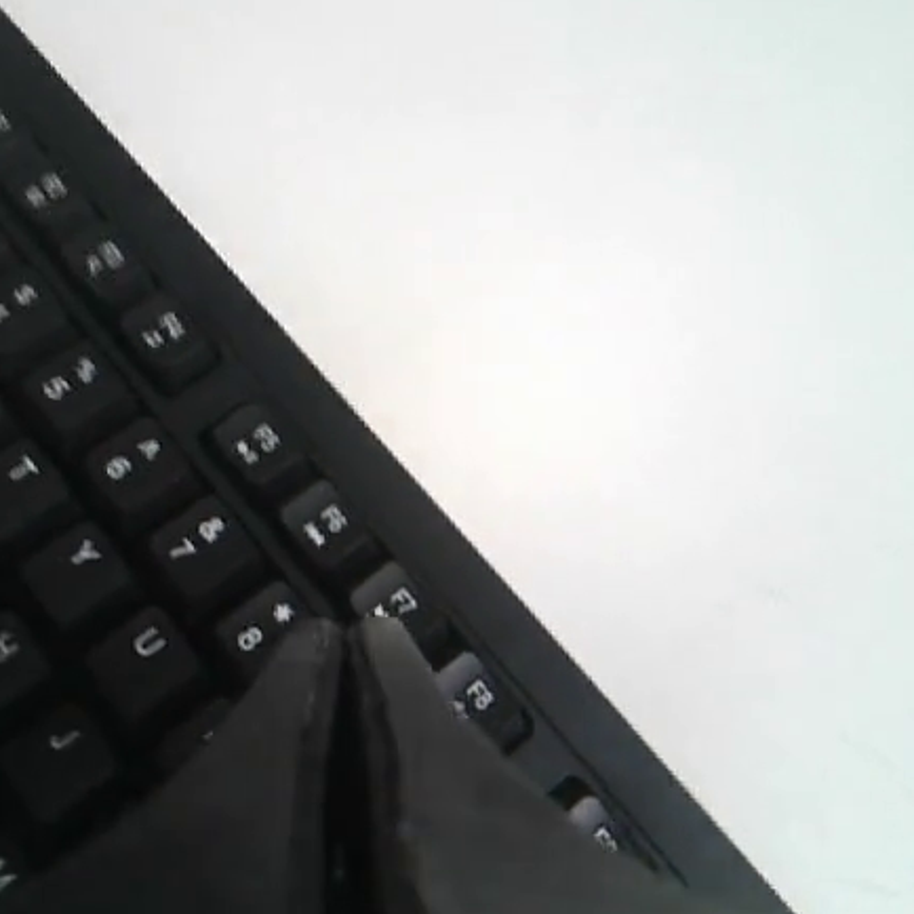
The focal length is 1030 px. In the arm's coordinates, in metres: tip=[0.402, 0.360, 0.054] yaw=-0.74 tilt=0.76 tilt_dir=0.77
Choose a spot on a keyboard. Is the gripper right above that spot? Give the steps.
Keyboard: at (9, 487)
Spot straight below the gripper: (304, 798)
Error right in the picture: about -0.054 m
Error up in the picture: about 0.048 m
Picture right, in the arm's axes = (cos(yaw), sin(yaw)) = (cos(-0.74), sin(-0.74)) = (0.738, -0.674)
Picture up, in the arm's axes = (-sin(yaw), cos(yaw)) = (0.674, 0.738)
Move = error right * picture right + error up * picture up = -0.054 * (0.738, -0.674) + 0.048 * (0.674, 0.738) = (-0.007, 0.072) m
New position = tip + move = (0.402, 0.360) + (-0.007, 0.072) = (0.395, 0.432) m
Distance to move = sqrt((-0.007)^2 + 0.072^2) = 0.072 m
Lined up (within 0.02 m)? 0.072 >= 0.02, so no
